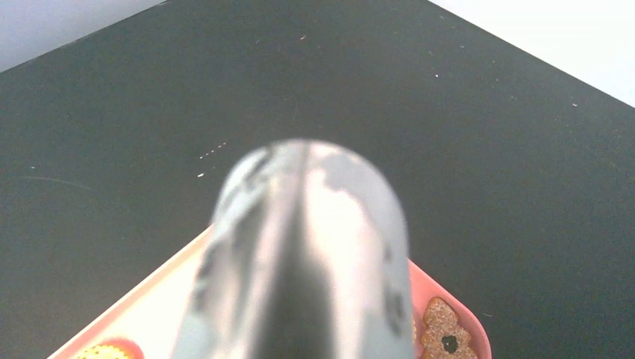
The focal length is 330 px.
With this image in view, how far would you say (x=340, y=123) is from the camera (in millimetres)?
341

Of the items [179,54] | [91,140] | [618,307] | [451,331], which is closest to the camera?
[451,331]

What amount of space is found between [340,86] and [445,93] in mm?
120

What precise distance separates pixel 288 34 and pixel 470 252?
1.101 feet

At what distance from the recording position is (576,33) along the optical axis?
1.258ft

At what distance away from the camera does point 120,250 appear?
0.269 meters

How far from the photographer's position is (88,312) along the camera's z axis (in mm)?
244

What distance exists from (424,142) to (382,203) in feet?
0.283

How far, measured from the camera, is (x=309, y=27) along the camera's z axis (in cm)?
42.9

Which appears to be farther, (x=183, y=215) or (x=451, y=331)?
(x=183, y=215)

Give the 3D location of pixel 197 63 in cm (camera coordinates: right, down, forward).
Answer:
(-14.0, -14.2, 38.9)

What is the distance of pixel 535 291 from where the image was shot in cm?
25.5

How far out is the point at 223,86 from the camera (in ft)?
1.212

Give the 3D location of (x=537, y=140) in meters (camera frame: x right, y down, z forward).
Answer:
(0.232, -0.042, 0.334)

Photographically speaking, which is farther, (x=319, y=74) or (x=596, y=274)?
(x=319, y=74)

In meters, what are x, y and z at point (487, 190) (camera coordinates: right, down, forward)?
(0.162, 0.009, 0.302)

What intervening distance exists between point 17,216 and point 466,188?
0.407m

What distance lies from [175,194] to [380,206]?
186 millimetres

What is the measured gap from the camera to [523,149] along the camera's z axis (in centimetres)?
32.7

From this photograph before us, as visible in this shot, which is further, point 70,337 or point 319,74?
point 319,74

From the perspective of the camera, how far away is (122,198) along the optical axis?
0.965 feet

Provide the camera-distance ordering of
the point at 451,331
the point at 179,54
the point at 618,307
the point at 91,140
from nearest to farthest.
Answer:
the point at 451,331
the point at 618,307
the point at 91,140
the point at 179,54

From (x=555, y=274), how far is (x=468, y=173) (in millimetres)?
108
